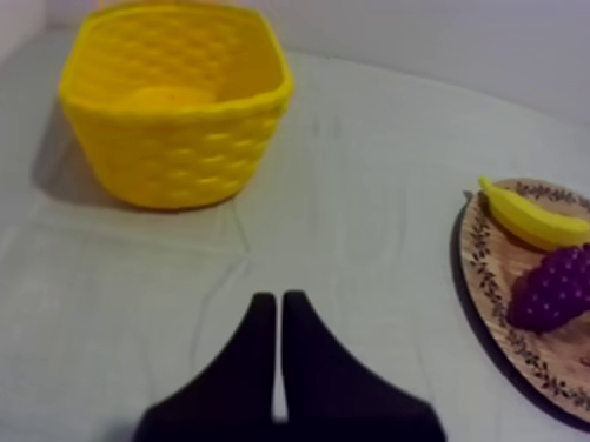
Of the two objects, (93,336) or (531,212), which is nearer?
(93,336)

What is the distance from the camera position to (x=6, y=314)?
0.294 m

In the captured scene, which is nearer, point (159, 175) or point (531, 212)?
point (159, 175)

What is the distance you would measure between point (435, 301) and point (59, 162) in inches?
15.17

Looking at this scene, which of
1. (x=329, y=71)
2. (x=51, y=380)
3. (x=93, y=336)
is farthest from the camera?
(x=329, y=71)

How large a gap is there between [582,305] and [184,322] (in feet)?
1.111

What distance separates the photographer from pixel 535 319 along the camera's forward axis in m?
0.347

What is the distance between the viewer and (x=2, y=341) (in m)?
0.277

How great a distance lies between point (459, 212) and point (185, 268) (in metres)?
0.289

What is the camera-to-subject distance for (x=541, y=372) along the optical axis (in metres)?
0.323

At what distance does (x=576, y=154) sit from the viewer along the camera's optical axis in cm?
62.9

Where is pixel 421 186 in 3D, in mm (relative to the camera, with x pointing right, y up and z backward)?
(138, 38, -485)

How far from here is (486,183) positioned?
0.461 meters

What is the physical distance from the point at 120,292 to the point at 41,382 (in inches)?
3.79

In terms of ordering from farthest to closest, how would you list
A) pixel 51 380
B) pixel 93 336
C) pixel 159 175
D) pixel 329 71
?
1. pixel 329 71
2. pixel 159 175
3. pixel 93 336
4. pixel 51 380

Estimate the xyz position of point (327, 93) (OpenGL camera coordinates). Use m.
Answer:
(0.045, 0.172, -0.597)

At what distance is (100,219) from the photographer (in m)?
0.376

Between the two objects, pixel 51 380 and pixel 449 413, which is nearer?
pixel 51 380

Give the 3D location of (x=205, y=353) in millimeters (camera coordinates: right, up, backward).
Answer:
(-63, -94, -309)

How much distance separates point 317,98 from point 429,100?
0.176m

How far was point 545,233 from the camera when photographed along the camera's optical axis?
0.421 metres

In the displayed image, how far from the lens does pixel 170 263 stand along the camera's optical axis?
14.16 inches

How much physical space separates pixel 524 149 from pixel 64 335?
0.613 metres
